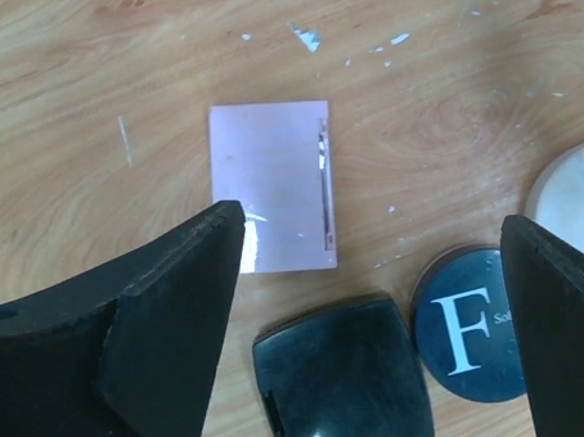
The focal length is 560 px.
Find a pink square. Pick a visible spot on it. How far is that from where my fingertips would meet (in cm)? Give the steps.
Where the fingertips would meet: pixel (371, 223), depth ~ 14.9 cm
Pink square: pixel (266, 138), depth ~ 24.0 cm
Forward = object depth - fingertip depth = 24.0 - 14.9 = 9.1 cm
Right of the fingertips ~ -4.5 cm
Down from the fingertips ~ -2.5 cm
Straight-line distance = sqrt(forward**2 + right**2 + down**2) = sqrt(9.1**2 + (-4.5)**2 + (-2.5)**2) = 10.5 cm
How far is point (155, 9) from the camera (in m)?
0.25
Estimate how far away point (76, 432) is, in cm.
6.8
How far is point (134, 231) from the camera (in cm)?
24.5
